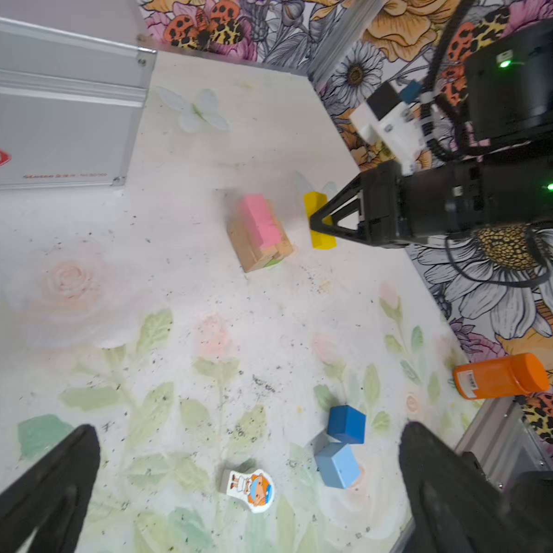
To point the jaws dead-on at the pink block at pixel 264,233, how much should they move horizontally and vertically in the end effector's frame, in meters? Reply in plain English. In the gripper's own frame, pointing the fingers straight at the pink block at pixel 264,233 calls for a shift of 0.018 meters right and 0.043 meters down.
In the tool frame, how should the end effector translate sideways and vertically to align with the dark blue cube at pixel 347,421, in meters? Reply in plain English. Aligning the claw with the dark blue cube at pixel 347,421 in the gripper frame takes 0.111 meters right and 0.216 meters down.
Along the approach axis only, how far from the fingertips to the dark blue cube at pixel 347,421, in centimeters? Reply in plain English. The fingertips would draw even with the dark blue cube at pixel 347,421 after a forward move of 17.8 centimeters.
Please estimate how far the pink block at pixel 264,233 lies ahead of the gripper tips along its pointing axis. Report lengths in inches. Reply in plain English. Only counting the approach direction, the pink block at pixel 264,233 is forward of the fingertip plane by 11.0 inches.
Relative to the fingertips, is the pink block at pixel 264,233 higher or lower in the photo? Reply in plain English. The pink block at pixel 264,233 is higher in the photo.
